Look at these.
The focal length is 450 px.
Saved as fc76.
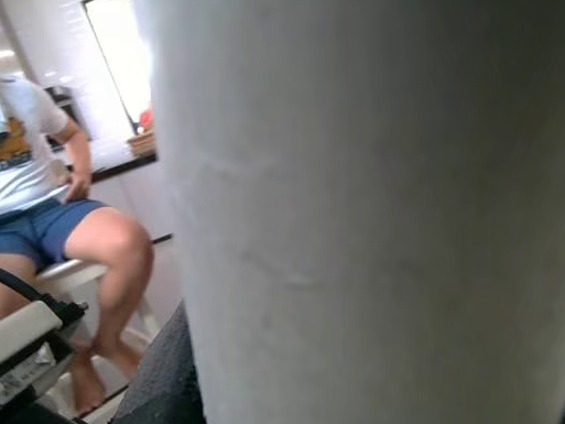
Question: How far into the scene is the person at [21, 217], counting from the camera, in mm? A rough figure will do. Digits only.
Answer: 1057

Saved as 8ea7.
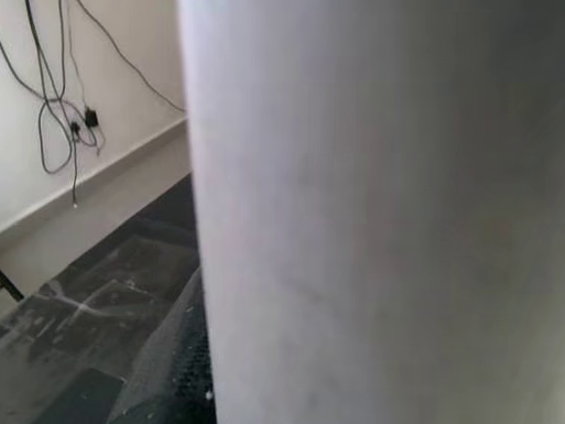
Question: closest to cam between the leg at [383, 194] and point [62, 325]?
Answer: leg at [383, 194]

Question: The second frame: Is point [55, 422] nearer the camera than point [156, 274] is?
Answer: yes

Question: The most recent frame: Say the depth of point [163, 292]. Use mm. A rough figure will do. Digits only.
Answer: 304

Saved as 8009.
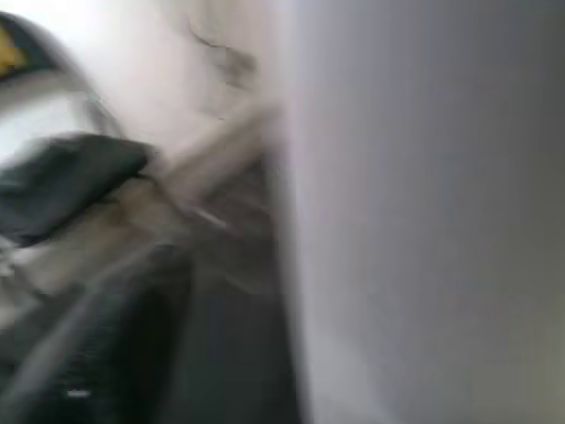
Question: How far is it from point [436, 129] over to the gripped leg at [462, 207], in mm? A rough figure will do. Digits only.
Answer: 15

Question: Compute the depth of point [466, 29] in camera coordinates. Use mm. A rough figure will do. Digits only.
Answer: 49

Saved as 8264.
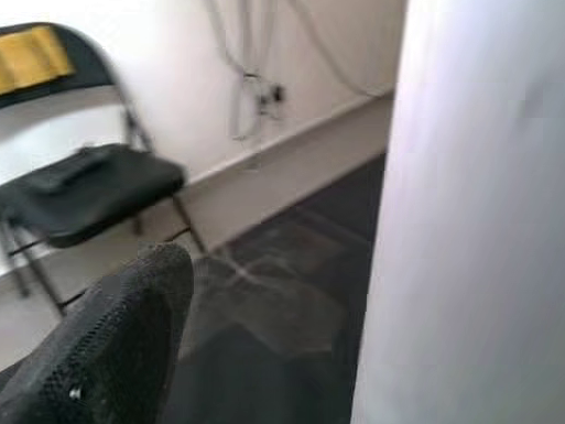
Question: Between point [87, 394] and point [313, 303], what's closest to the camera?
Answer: point [87, 394]

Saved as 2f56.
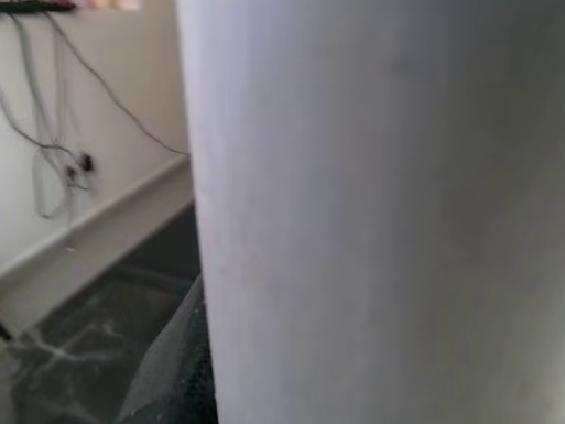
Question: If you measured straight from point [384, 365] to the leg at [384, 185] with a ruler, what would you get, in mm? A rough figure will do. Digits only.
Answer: 27

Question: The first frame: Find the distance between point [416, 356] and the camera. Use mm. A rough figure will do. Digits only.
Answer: 57

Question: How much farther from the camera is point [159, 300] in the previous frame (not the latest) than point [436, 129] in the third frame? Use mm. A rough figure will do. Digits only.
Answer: 28

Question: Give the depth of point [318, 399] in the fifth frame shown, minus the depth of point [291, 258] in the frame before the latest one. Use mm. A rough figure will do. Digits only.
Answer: -333

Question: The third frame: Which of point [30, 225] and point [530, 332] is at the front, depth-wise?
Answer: point [530, 332]

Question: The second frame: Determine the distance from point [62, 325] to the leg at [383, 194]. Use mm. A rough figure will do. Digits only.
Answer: 280

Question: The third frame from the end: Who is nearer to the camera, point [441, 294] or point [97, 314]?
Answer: point [441, 294]

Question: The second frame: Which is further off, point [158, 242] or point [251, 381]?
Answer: point [158, 242]

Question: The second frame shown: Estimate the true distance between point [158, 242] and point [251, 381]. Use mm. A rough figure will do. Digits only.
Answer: 294

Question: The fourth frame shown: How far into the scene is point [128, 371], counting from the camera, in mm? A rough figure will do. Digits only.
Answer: 72

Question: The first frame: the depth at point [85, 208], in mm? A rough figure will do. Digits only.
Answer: 1020

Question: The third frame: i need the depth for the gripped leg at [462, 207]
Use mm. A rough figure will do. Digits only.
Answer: 43

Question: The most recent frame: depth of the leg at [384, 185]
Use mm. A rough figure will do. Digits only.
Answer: 51

